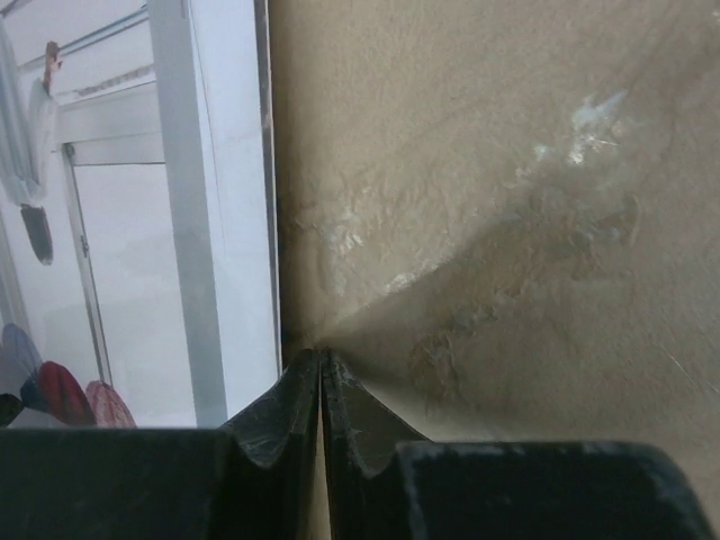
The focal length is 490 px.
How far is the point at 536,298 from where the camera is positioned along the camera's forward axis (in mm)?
116

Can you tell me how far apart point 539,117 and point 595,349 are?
0.052 m

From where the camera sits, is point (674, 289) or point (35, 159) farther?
point (35, 159)

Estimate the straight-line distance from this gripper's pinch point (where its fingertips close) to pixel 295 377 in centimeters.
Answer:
3.5

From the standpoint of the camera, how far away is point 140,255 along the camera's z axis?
18.0 centimetres

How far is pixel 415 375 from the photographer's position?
138mm

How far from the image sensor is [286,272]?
0.150m

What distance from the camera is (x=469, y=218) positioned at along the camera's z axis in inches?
4.66

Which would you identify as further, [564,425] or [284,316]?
[284,316]

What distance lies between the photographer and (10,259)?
0.780ft

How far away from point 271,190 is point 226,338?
0.188 feet

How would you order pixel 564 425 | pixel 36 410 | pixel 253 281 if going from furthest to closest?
pixel 36 410 > pixel 253 281 > pixel 564 425

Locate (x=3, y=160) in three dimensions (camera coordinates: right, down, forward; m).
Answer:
(-0.166, -0.051, 0.215)

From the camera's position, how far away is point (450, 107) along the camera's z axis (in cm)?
11.3

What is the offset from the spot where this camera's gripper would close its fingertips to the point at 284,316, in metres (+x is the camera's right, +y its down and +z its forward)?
(-0.012, -0.013, 0.009)

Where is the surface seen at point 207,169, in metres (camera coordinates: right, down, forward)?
(-0.048, -0.031, 0.150)

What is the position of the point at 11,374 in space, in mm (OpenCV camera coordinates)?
(-212, 63, 278)

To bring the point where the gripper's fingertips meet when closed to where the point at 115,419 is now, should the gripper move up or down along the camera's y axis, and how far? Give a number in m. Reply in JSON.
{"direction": "down", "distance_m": 0.043}

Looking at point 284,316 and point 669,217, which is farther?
point 284,316

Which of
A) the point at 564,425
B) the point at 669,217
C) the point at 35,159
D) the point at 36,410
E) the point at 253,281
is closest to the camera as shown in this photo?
the point at 669,217

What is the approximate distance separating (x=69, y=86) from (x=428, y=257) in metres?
0.150

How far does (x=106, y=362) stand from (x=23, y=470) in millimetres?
206

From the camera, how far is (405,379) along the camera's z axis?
140 mm

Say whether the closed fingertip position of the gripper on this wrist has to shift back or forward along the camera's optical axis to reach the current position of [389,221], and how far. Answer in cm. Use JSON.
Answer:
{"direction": "back", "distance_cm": 1.9}

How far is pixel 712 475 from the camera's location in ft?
0.353

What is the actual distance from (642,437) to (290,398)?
7.9 cm

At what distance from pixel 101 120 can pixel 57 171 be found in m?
0.042
